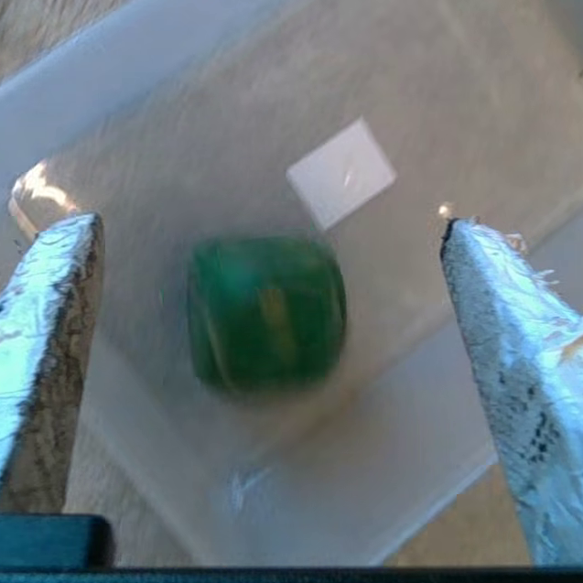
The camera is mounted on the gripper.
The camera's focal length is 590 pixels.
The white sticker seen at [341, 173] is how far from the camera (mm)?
Around 253 millimeters.
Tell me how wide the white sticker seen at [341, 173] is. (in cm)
Around 4.3 centimeters.
